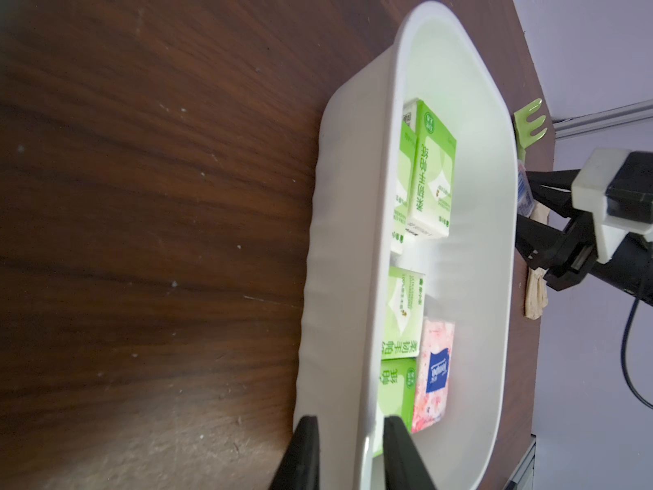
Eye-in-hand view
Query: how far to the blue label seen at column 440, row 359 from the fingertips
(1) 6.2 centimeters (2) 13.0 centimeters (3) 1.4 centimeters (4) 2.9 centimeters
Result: 2
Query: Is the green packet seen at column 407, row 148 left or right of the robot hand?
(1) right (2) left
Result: 1
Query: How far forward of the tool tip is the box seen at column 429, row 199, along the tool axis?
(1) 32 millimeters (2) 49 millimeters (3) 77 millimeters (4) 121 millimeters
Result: 4
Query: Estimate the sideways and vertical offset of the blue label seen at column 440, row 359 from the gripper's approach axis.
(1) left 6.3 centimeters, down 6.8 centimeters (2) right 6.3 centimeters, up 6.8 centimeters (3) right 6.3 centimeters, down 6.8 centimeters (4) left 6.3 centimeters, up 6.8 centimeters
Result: 3
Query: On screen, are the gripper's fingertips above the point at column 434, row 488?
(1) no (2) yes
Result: 2
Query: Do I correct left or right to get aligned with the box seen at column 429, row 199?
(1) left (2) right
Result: 2
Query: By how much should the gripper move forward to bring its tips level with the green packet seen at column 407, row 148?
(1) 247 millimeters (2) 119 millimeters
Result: 2
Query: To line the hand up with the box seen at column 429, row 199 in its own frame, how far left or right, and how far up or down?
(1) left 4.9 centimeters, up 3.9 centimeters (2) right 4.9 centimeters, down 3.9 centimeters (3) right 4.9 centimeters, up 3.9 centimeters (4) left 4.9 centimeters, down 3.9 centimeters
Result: 3
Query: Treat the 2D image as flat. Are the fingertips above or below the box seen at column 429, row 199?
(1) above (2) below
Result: 2
